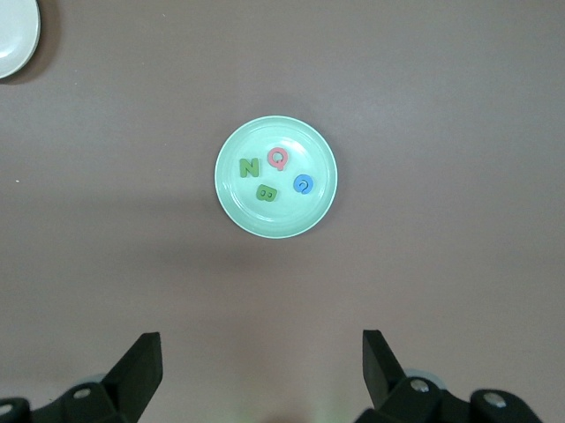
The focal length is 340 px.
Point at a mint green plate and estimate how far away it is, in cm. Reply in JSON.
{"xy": [275, 176], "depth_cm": 57.3}
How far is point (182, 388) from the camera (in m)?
0.652
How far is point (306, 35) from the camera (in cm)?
53.7
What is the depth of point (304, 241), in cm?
59.4
